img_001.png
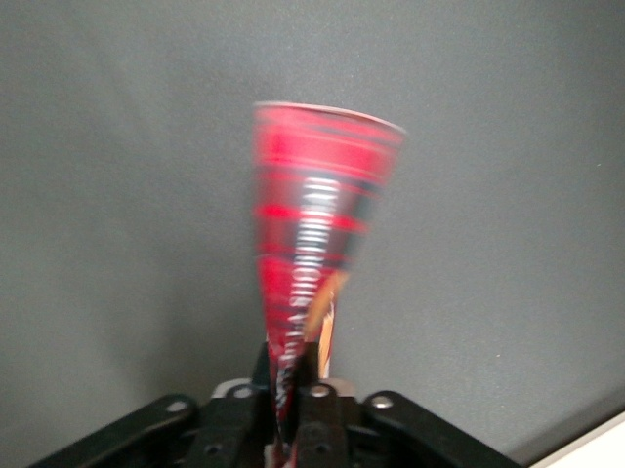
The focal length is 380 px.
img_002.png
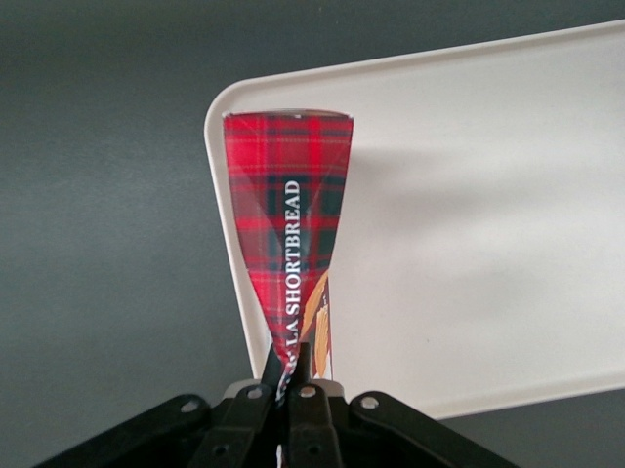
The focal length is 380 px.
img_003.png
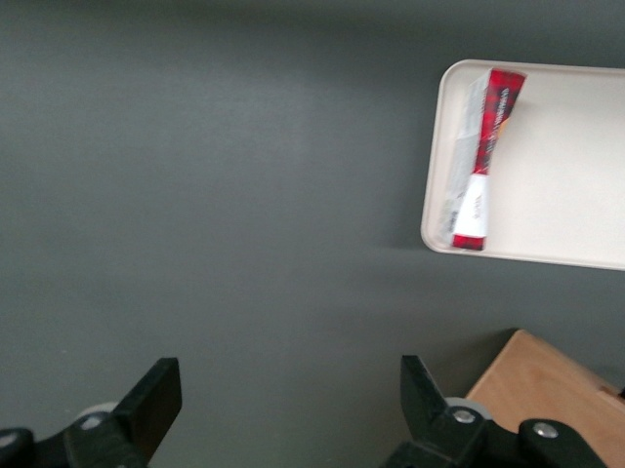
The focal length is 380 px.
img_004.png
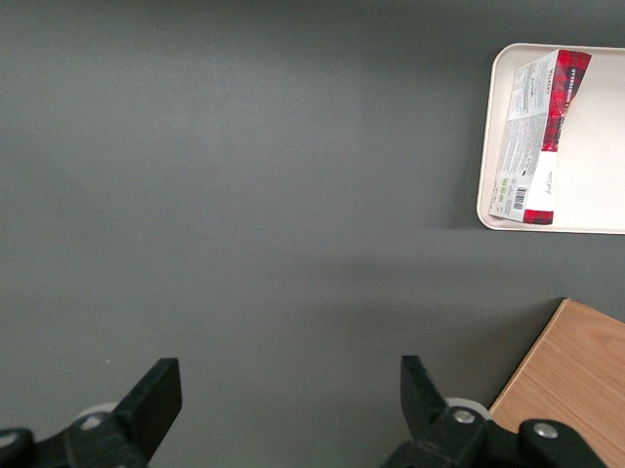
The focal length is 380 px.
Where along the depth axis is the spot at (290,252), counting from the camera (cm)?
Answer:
58.6 centimetres
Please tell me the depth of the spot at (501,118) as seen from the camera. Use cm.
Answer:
55.5 centimetres
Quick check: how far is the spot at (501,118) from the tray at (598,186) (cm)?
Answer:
18.6 centimetres
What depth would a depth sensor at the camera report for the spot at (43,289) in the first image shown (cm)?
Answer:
21.3 centimetres
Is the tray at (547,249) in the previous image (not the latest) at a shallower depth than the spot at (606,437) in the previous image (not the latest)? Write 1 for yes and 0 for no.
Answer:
0
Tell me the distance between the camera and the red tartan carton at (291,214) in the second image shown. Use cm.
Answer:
11.4 centimetres
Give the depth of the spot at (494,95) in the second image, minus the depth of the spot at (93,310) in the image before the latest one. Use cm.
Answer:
-37.0 centimetres
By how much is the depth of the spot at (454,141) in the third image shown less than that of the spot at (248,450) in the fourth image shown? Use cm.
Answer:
11.2 centimetres
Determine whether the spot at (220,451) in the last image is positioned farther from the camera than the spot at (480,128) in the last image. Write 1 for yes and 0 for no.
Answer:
1
